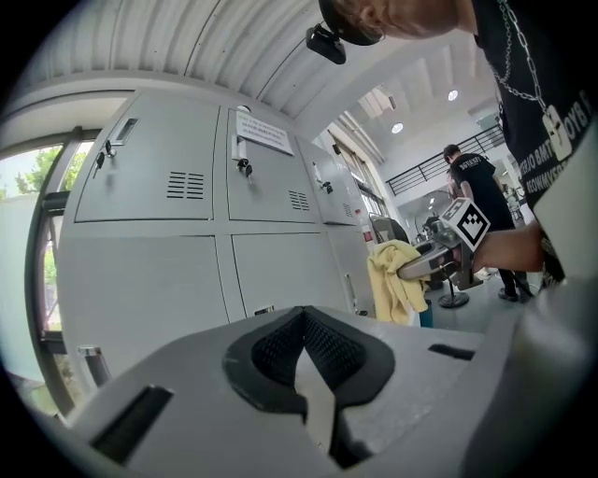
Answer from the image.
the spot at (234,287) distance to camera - 22.4 cm
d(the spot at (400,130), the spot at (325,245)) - 633.8 cm
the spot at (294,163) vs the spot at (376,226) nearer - the spot at (294,163)
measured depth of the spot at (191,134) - 24.2 cm
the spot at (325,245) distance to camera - 42.5 cm
